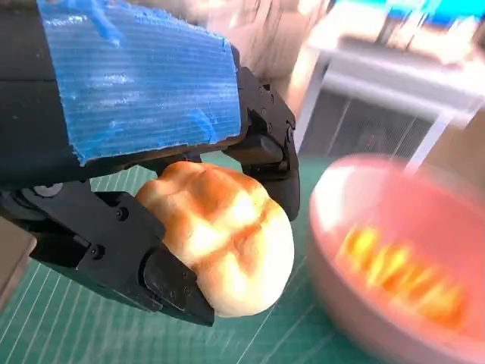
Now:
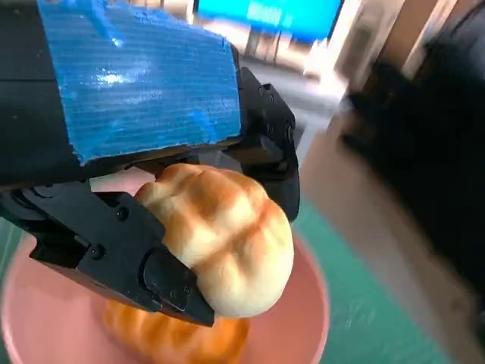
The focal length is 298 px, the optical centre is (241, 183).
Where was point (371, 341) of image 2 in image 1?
out of view
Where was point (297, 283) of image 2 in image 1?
out of view
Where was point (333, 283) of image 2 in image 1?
out of view
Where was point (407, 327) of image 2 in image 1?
out of view
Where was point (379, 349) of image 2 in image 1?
out of view
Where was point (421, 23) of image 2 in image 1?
out of view
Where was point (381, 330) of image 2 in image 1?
out of view
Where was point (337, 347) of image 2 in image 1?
out of view
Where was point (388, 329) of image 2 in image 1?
out of view
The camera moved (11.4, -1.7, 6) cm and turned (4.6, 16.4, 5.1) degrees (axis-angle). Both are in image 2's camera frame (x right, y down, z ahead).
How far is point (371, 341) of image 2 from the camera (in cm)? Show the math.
In image 1: out of view, so can't triangulate
Estimated depth ≈ 29.6 cm
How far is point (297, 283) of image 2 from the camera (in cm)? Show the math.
In image 1: out of view, so can't triangulate
Estimated depth ≈ 22.9 cm
